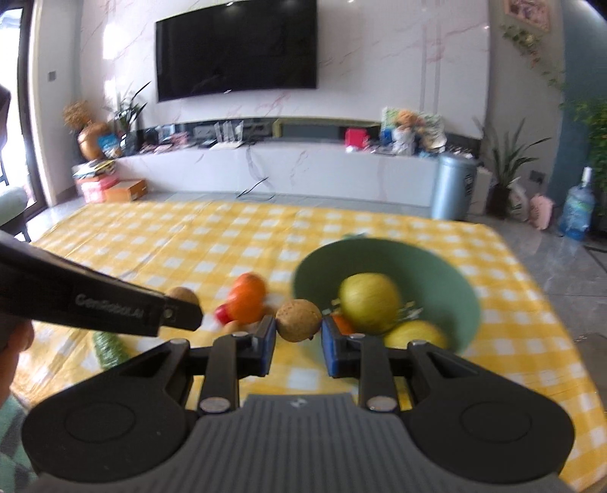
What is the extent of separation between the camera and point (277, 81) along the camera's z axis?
5.304 feet

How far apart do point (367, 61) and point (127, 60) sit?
6.312ft

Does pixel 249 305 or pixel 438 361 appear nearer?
pixel 438 361

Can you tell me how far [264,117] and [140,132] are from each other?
1.147 metres

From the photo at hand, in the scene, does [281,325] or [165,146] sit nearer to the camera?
[281,325]

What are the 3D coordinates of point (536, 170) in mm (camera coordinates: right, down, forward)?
(1927, -695, 1624)

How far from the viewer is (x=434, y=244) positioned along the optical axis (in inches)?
19.96

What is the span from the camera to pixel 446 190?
1.443 meters

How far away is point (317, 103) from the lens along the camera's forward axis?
1744mm

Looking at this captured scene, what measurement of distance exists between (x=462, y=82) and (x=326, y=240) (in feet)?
6.059

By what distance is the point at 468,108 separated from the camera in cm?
154.1

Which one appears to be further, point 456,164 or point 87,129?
point 87,129

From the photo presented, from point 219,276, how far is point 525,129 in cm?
234.7

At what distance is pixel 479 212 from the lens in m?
1.663

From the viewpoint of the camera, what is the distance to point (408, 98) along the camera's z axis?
1.609m

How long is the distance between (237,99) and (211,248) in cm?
173.9

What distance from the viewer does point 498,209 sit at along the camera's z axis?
1644 millimetres

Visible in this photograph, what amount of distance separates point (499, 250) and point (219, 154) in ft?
5.708

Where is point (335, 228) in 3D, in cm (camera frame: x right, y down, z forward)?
(7.2, -5.3, 55.6)

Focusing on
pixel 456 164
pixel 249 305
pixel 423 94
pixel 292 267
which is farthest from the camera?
pixel 423 94

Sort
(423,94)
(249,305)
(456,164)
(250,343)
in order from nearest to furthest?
(250,343)
(249,305)
(456,164)
(423,94)

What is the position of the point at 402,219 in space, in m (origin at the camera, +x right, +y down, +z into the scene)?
(0.228, -0.079, 0.597)

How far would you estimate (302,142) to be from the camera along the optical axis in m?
1.893
